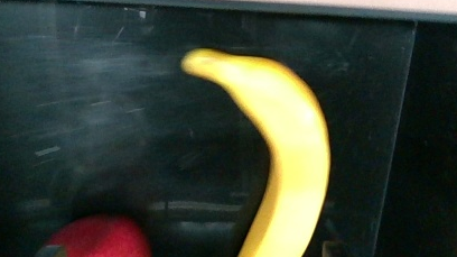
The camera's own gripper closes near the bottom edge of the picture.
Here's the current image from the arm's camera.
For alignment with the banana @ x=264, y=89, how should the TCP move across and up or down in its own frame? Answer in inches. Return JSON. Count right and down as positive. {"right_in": 1.3, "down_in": -2.1}
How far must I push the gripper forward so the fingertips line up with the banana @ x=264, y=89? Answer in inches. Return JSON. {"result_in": 3.9}
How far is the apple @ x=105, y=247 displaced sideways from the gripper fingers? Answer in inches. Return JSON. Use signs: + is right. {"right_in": -2.5}
